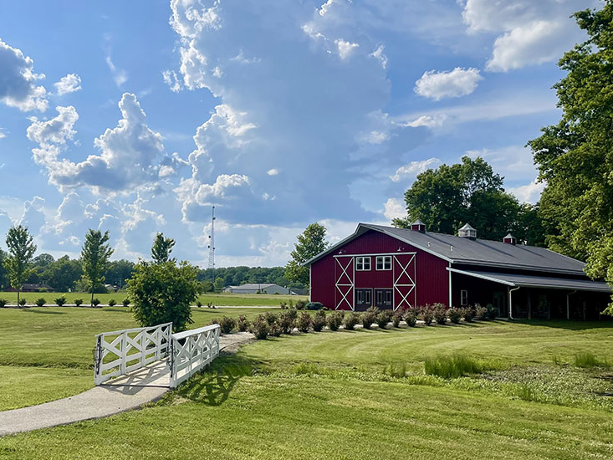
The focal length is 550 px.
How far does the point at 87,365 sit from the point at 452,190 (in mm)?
56751

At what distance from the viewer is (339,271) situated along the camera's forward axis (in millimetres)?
43502

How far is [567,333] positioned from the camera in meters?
27.5

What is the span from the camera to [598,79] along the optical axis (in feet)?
81.9

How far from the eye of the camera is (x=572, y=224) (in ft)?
111

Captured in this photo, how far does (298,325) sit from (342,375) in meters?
11.5

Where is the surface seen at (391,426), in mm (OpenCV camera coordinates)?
(1288, 2960, 8321)

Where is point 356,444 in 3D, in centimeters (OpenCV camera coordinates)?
(67, 285, 732)

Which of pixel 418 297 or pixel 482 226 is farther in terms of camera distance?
pixel 482 226

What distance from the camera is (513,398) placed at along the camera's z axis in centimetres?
1138

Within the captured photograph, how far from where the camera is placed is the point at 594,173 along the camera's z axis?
26822 mm

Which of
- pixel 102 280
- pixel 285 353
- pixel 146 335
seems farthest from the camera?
pixel 102 280

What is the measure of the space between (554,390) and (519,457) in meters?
6.66

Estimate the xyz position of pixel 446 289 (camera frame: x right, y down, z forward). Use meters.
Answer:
(9.24, 3.95, 36.44)

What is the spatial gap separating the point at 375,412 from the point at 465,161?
211 ft

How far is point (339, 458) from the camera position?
6711 mm

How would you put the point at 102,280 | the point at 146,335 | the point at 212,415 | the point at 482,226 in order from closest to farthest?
the point at 212,415
the point at 146,335
the point at 102,280
the point at 482,226

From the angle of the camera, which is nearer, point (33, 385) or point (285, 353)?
point (33, 385)

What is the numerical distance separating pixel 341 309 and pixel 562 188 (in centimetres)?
1914

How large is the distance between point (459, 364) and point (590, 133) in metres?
16.9

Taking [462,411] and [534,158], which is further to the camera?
[534,158]

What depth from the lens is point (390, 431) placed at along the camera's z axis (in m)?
8.02

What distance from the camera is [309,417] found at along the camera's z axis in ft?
28.5
